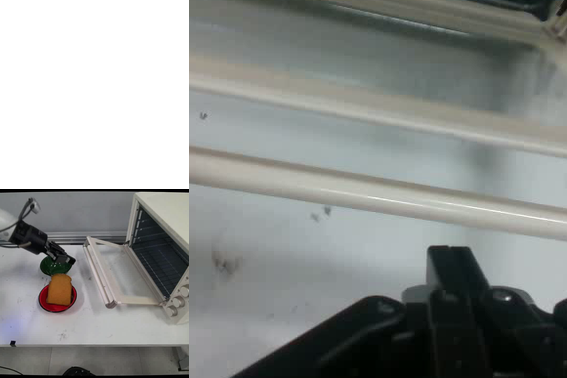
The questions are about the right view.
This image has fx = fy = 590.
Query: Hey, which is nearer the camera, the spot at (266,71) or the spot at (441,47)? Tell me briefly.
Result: Should be the spot at (266,71).
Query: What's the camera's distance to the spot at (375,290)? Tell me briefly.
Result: 420 mm or so.
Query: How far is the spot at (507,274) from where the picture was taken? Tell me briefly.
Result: 458 mm, roughly.
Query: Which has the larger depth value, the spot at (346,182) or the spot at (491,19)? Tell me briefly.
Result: Looks like the spot at (491,19).
